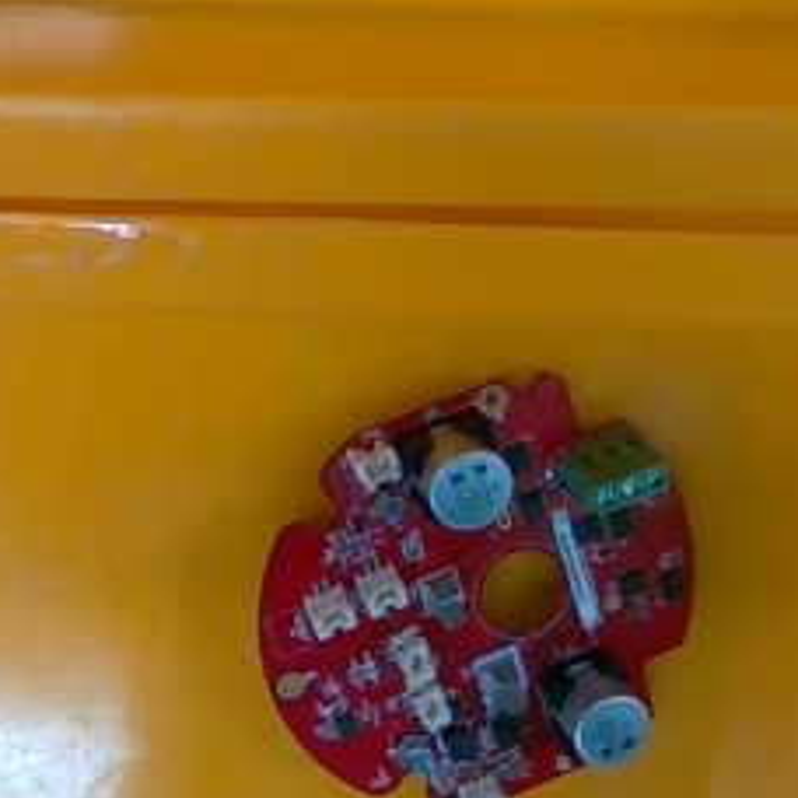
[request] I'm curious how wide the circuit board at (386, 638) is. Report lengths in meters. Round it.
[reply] About 0.09 m
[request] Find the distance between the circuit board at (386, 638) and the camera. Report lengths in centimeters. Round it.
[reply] About 27 cm
